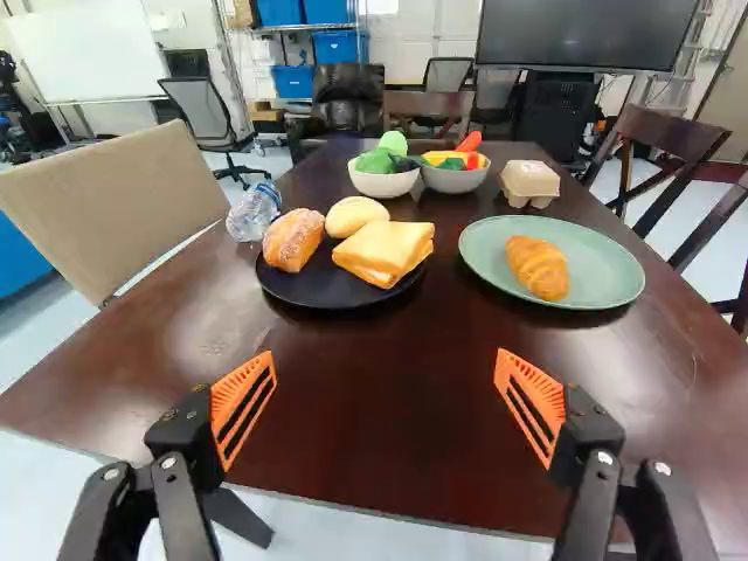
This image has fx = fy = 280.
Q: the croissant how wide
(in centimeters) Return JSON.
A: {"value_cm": 6.6}
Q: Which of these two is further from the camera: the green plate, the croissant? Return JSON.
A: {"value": "green plate"}
